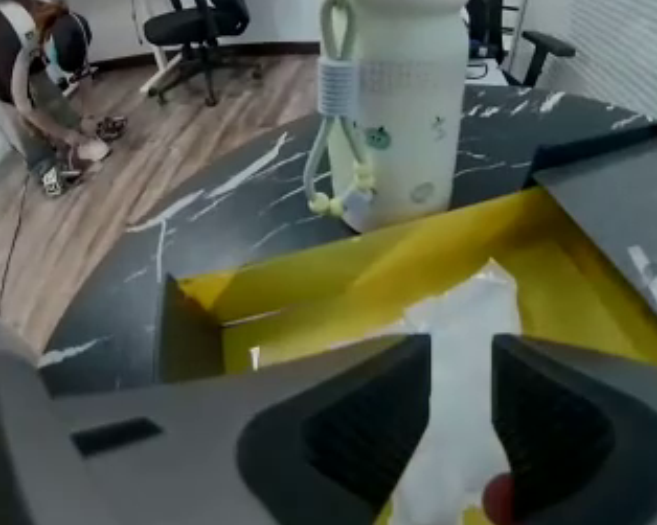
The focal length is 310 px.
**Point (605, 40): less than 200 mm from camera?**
nope

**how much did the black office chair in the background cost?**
can't tell from the photo

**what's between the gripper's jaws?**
something white and crumpled, like tissue or thin wrapping

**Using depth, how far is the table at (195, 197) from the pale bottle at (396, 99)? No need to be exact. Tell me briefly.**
Close to 195 mm.

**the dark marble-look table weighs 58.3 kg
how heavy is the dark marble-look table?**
58.3 kg

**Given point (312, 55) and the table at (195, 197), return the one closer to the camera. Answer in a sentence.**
It's the table at (195, 197).

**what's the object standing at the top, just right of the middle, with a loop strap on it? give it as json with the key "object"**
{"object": "pale bottle"}

